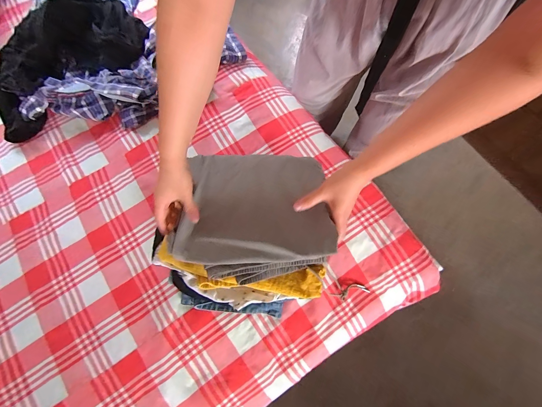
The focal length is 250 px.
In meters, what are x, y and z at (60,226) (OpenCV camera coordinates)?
(-0.499, 0.053, 0.589)

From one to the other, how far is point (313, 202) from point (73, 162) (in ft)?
2.083

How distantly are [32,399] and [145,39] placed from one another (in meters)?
0.884

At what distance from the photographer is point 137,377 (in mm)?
501

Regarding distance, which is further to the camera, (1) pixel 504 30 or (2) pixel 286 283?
(2) pixel 286 283

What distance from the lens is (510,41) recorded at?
10.53 inches

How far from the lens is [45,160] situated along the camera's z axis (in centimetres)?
65.3

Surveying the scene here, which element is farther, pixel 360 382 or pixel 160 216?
pixel 360 382

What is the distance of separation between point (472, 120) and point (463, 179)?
112.8 centimetres

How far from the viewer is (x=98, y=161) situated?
645 mm

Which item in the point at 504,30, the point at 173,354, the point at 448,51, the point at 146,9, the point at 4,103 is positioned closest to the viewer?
the point at 504,30

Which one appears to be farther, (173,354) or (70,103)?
(70,103)

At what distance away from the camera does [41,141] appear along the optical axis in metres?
0.667

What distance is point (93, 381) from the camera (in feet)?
1.631

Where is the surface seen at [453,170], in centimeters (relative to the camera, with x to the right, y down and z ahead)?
(88.4, -15.8, 120.1)

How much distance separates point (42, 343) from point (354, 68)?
0.918 meters

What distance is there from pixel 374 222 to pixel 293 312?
0.280 meters

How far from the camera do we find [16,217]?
0.606 m

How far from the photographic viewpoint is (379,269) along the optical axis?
22.71 inches

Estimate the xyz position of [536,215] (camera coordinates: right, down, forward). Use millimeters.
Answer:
(1269, 57, 1186)

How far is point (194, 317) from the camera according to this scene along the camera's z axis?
0.531m

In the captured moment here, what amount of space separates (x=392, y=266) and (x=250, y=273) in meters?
0.347

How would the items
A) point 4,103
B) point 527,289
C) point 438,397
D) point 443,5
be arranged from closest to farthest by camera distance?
point 443,5 < point 4,103 < point 438,397 < point 527,289
